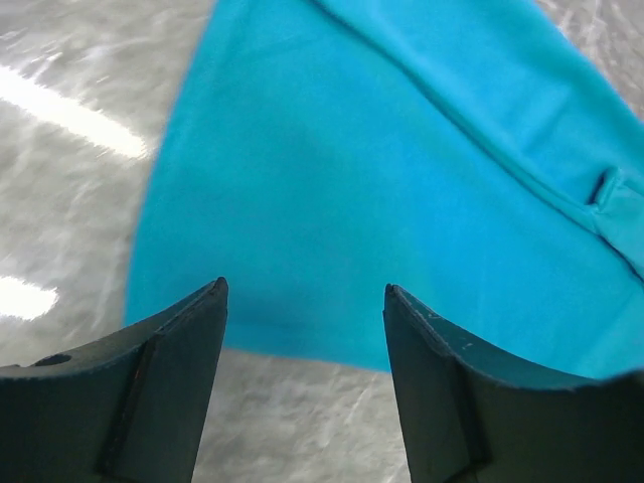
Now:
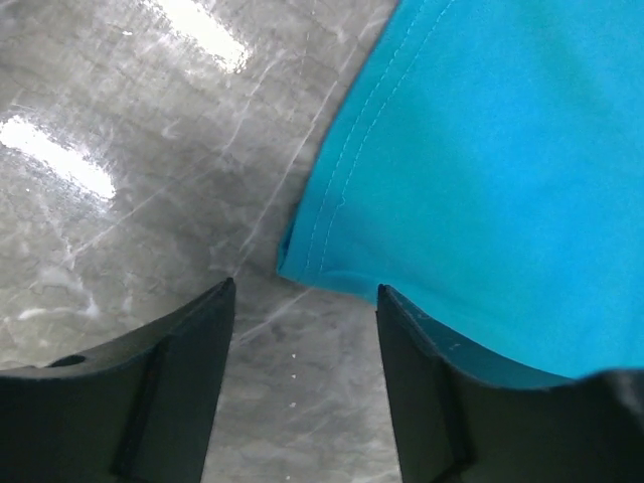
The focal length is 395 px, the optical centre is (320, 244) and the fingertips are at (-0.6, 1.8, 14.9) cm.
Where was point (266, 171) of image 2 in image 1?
[96, 270]
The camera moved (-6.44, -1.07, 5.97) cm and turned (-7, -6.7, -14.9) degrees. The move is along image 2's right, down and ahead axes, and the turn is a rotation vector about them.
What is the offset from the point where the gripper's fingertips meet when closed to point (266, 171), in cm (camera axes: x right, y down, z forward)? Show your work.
Match in image 1: (96, 270)
Lens distortion: small
Without the rotation = (96, 270) rotated by (7, 6.7, 14.9) degrees = (158, 172)
Parallax in x = 158 - 266 = -108 px
Pixels from centre = 158 - 320 = -162 px
Depth = (focal length · move right - pixels from centre · move ahead) / parallax = (395 · (-6.44) - (-162) · 5.97) / (-108) = (-2543.8 - (-967.14)) / (-108) = -1576.66 / (-108) = 14.6 cm
Right of the camera = (x - centre x) · depth / focal length = (266 - 320) · 14.6 / 395 = -2.0 cm
Down from the camera = (y - centre y) · depth / focal length = (171 - 244) · 14.6 / 395 = -2.7 cm
From the fingertips = (right, down, depth) - fingertips = (-2.0, -2.7, 14.6) - (-0.6, 1.8, 14.9) = (-1.4, -4.5, -0.3) cm
Between the fingers? no
